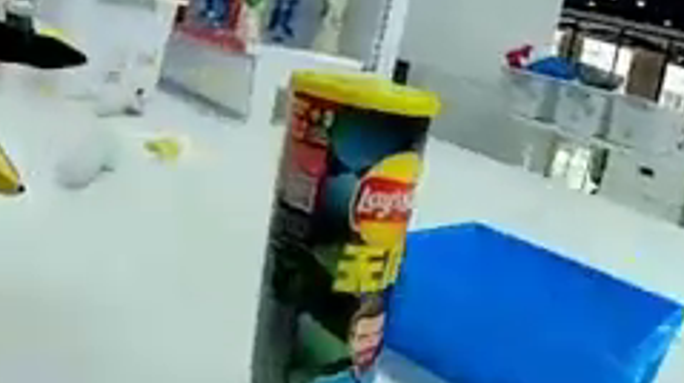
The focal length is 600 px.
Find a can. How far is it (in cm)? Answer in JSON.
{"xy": [353, 155], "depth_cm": 24.8}
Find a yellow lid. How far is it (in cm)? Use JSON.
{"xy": [353, 87], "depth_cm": 24.8}
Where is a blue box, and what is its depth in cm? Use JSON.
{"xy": [525, 327], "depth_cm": 38.2}
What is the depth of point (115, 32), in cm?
108.8
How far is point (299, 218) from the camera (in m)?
0.26
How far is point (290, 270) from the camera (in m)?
0.27
